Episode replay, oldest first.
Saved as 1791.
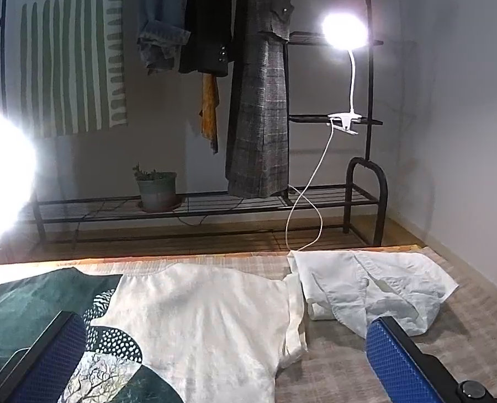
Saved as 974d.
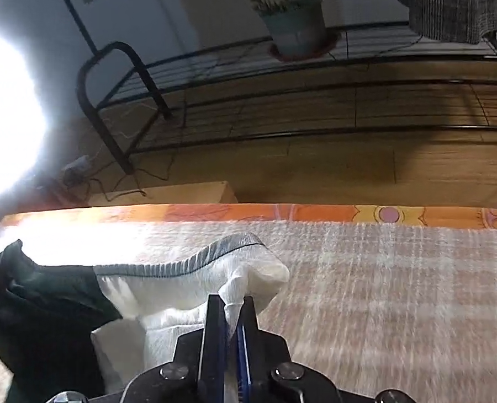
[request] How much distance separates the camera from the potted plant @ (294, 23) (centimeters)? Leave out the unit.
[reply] 69.6
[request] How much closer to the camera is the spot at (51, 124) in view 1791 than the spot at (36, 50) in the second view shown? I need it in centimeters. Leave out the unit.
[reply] 32.4
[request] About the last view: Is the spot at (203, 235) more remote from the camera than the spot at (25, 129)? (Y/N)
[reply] N
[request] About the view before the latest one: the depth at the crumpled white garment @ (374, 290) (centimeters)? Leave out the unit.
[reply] 51.5
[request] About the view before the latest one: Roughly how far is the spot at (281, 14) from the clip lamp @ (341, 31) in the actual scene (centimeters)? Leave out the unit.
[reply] 18.1
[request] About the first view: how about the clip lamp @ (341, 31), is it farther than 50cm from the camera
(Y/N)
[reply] Y
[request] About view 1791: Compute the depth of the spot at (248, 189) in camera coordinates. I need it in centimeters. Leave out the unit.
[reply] 103.6
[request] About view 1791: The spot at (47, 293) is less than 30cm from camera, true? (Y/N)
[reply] N
